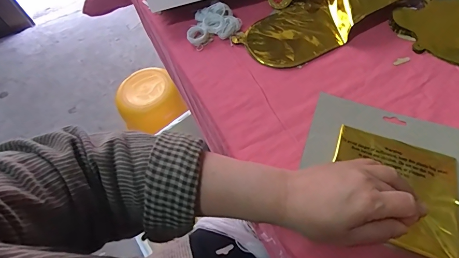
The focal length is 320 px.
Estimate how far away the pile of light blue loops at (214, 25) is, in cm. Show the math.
Edges: (189, 42), (239, 19)
True span ≈ 8.5 cm
Span in the image = √((239 - 189)² + (42 - 19)²) = 55 px
Depth = focal length · true span / span in the image = 320 · 8.5 / 55 = 49.5 cm
